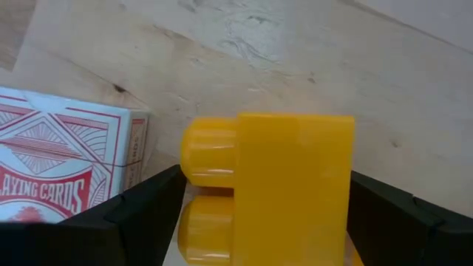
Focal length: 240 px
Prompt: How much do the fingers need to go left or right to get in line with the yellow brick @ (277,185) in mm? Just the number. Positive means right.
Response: 3

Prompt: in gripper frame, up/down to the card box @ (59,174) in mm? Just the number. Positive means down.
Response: -9

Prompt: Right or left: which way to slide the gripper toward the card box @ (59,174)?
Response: left

